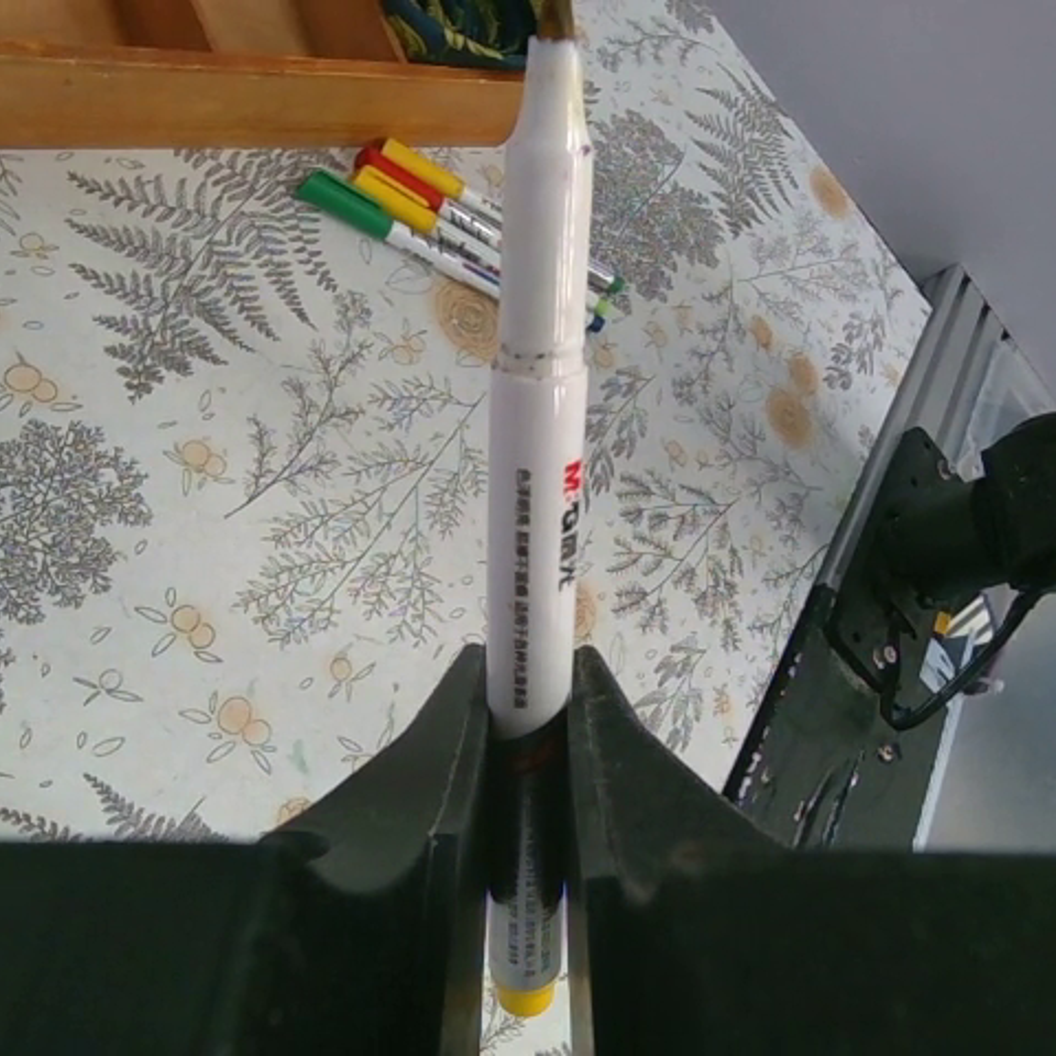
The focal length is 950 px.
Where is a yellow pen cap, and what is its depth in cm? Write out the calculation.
Position in the image: (375, 185)
Edge pixels: (359, 172), (434, 230)
Apparent size = √((434 - 359)² + (230 - 172)²) = 95 px
Physical size ≈ 4.0 cm
Distance from the camera = focal length · physical size / apparent size = 950 · 4.0 / 95 = 40.0 cm
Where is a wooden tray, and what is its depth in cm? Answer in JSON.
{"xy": [31, 71], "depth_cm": 30.3}
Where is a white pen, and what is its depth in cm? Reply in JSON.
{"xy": [537, 375], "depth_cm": 9.1}
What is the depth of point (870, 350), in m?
0.648
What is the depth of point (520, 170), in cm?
8.5
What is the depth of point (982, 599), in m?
0.629
